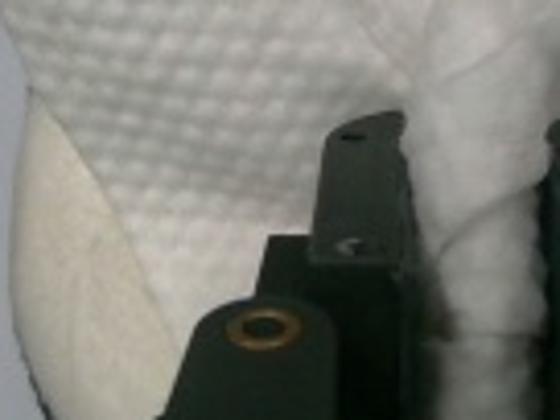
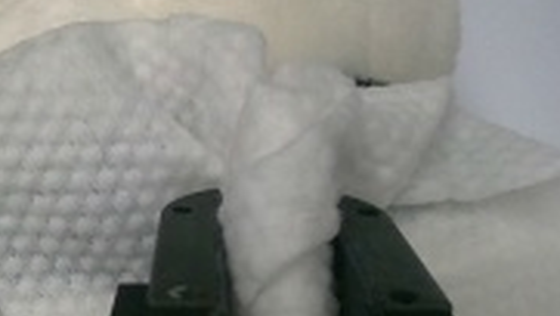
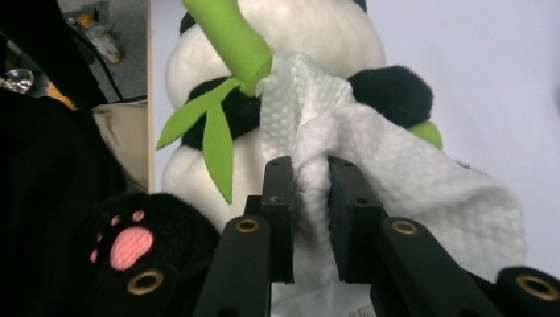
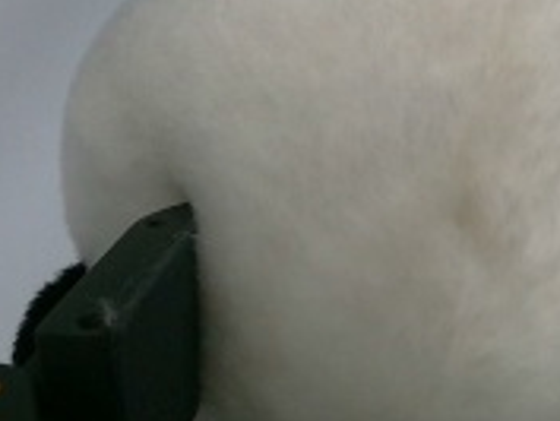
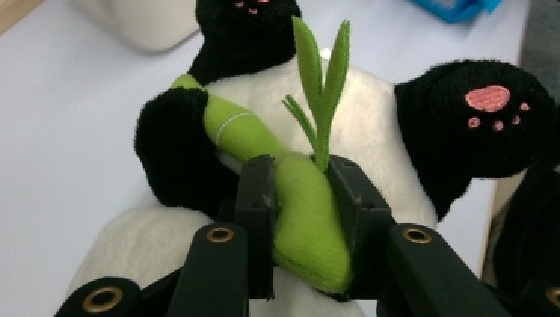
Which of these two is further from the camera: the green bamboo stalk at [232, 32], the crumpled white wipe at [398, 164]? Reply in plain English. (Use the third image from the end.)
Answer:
For the green bamboo stalk at [232, 32] versus the crumpled white wipe at [398, 164], the deeper object is the green bamboo stalk.
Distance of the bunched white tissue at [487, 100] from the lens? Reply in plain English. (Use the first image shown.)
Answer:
From where the picture was taken, the bunched white tissue at [487, 100] is about 91 mm away.
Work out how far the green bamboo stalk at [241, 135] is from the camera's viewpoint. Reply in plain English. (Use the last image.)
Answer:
The image puts the green bamboo stalk at [241, 135] at a depth of 124 mm.
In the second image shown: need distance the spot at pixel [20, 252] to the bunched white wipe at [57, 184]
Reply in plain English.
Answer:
The estimated distance from the bunched white wipe at [57, 184] to the spot at pixel [20, 252] is 16 mm.
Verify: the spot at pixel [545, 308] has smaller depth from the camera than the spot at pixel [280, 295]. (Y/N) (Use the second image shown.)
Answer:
N
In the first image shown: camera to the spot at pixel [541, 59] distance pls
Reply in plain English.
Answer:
Seen from the camera, the spot at pixel [541, 59] lies at a depth of 94 mm.
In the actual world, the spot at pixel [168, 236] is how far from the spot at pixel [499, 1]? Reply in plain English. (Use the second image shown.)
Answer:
The straight-line distance between the spot at pixel [168, 236] and the spot at pixel [499, 1] is 219 mm.
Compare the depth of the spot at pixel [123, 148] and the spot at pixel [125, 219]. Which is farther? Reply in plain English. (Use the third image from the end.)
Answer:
Comparing the spot at pixel [123, 148] with the spot at pixel [125, 219], the object at greater depth is the spot at pixel [123, 148].
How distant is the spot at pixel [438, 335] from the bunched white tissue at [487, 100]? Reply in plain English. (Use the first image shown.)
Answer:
A straight line from the bunched white tissue at [487, 100] to the spot at pixel [438, 335] would be 25 mm long.
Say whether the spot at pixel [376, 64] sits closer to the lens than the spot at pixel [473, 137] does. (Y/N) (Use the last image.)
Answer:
N
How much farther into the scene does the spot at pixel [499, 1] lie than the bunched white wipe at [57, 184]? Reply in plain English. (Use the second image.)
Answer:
Along the optical axis, the spot at pixel [499, 1] is offset behind the bunched white wipe at [57, 184] by 161 mm.
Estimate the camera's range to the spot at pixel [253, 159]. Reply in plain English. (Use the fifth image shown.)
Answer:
The spot at pixel [253, 159] lies at roughly 110 mm from the camera.
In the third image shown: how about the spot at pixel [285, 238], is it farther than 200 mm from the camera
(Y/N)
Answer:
N
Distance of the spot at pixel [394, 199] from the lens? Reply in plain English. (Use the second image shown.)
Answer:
The spot at pixel [394, 199] is at a depth of 127 mm.
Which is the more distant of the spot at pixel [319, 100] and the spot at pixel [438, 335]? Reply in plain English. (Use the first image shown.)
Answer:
As for the spot at pixel [319, 100] and the spot at pixel [438, 335], the farther away is the spot at pixel [319, 100].
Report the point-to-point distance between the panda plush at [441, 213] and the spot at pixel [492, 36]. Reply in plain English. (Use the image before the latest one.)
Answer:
Between the panda plush at [441, 213] and the spot at pixel [492, 36], the distance is 22 mm.
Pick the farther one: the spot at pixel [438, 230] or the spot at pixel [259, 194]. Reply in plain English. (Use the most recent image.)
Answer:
As for the spot at pixel [438, 230] and the spot at pixel [259, 194], the farther away is the spot at pixel [438, 230].
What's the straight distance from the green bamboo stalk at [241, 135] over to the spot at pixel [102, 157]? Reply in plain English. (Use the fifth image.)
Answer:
Taking depth into account, the green bamboo stalk at [241, 135] and the spot at pixel [102, 157] are 212 mm apart.
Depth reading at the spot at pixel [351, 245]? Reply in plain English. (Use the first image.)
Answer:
The spot at pixel [351, 245] appears at a camera distance of 79 mm.
